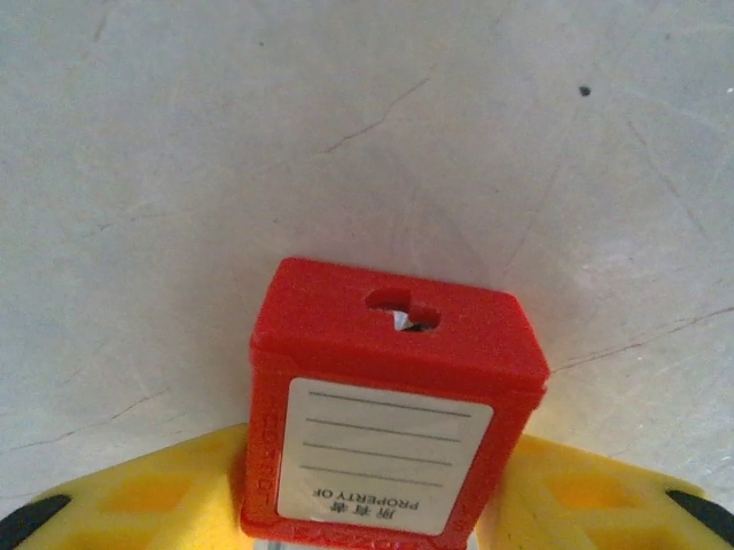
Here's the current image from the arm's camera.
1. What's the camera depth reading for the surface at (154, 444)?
around 96 millimeters
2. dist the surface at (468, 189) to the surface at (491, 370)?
around 26 millimeters
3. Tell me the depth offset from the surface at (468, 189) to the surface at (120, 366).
around 20 millimeters
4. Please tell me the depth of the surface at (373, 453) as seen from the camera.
around 65 millimeters
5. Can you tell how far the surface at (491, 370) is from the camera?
around 57 millimeters
